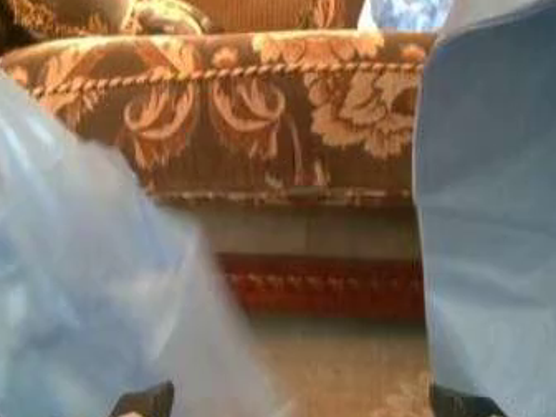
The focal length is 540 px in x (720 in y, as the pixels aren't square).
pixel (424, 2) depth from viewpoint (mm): 1271
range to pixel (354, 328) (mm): 1156
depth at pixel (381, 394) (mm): 975
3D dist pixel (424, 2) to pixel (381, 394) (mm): 701
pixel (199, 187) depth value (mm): 951
